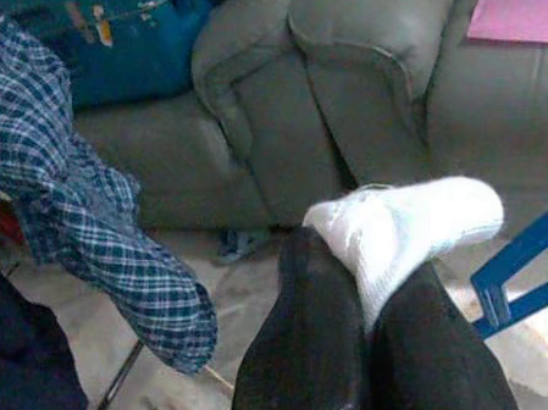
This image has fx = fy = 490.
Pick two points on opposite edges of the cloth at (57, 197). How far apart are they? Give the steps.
Actual size ≈ 10.6 cm
Edge pixels: (20, 221), (106, 167)
Apparent size = sqrt((106 - 20)^2 + (221 - 167)^2) = 102 px
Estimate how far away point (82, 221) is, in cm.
44.4
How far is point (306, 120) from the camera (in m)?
0.834
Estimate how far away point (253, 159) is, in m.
0.921
